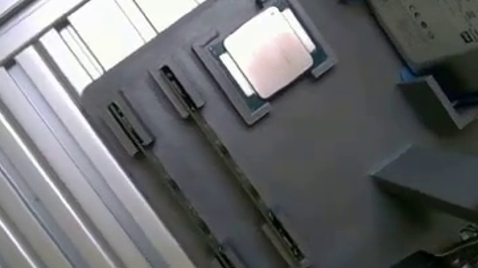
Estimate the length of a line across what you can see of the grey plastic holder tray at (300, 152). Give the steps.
True span ≈ 16.9 cm
Opposite edges: (173, 231), (401, 68)
Span in the image = √((401 - 173)² + (231 - 68)²) = 280 px
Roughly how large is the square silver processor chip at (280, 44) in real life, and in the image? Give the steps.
True span ≈ 4.4 cm
Opposite edges: (240, 72), (302, 30)
Span in the image = √((302 - 240)² + (72 - 30)²) = 75 px
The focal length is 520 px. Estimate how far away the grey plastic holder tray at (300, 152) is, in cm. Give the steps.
Distance from the camera = focal length · true span / span in the image = 520 · 16.9 / 280 = 31.4 cm
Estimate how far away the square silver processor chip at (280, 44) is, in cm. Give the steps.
Distance from the camera = focal length · true span / span in the image = 520 · 4.4 / 75 = 30.5 cm
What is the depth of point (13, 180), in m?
0.324
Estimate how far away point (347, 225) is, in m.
0.315
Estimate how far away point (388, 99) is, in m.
0.312
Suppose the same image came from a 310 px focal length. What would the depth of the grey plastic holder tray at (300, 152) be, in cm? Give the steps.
Distance from the camera = focal length · true span / span in the image = 310 · 16.9 / 280 = 18.7 cm
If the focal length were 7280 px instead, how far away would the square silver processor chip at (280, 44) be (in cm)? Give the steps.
Distance from the camera = focal length · true span / span in the image = 7280 · 4.4 / 75 = 427.1 cm
